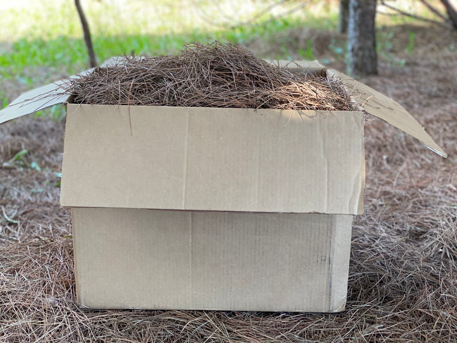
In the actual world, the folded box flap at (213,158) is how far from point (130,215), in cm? 18.9
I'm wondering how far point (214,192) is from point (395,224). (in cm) 59.2
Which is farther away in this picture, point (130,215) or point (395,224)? point (395,224)
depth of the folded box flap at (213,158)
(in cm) 83.3
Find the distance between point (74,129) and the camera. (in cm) 84.7
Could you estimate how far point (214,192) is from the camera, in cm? 82.0
